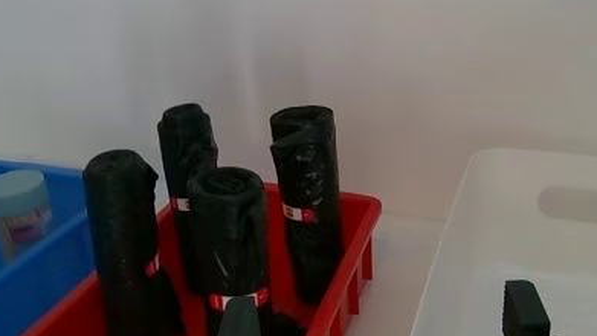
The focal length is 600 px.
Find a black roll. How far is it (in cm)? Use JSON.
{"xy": [303, 130], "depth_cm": 42.7}
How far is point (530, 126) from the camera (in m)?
0.552
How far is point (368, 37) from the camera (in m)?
0.564
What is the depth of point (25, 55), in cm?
68.5
